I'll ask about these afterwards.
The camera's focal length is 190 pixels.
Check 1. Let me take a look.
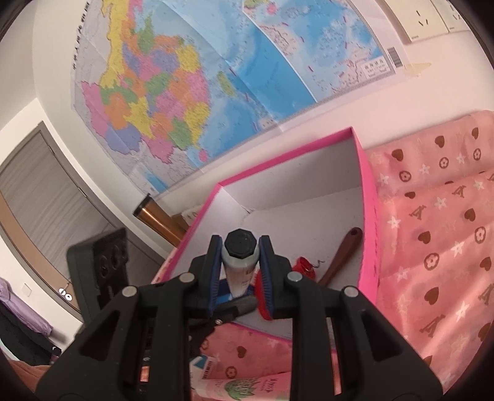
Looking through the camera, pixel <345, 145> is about 22.3cm away.
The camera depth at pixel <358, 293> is 6.2cm.
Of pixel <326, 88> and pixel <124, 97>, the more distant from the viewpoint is pixel <124, 97>.
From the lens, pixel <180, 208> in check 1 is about 70.4cm away.
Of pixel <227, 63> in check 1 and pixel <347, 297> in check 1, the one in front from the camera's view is pixel <347, 297> in check 1.
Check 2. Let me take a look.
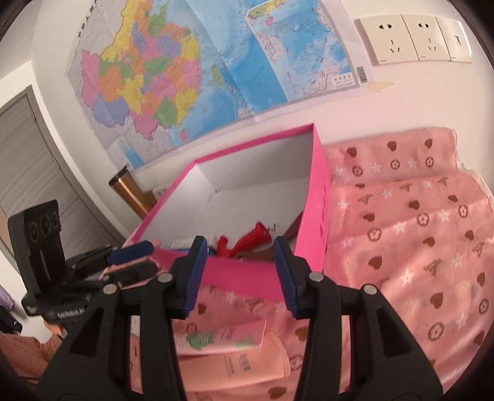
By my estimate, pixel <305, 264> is 8.8cm from the camera.
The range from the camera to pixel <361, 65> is 20.4cm.
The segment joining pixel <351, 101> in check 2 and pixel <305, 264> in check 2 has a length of 29.8cm.
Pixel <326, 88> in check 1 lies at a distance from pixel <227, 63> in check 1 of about 15.4cm.
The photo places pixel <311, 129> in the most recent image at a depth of 28.1cm.
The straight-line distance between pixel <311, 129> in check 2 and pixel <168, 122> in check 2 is 35.4cm.
